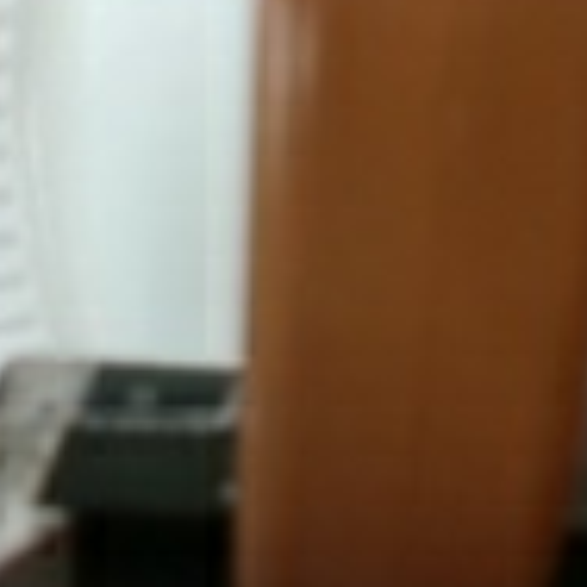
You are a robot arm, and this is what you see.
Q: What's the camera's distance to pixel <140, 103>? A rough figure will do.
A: About 0.15 meters.
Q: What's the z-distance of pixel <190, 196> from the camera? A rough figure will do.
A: About 0.15 meters.
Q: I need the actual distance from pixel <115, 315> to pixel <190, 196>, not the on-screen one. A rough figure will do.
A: About 0.03 meters.
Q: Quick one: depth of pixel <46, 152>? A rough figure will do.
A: About 0.17 meters.
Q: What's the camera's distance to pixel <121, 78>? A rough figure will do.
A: About 0.15 meters.
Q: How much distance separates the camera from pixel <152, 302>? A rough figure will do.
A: About 0.16 meters.
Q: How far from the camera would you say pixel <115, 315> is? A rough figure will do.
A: About 0.16 meters.
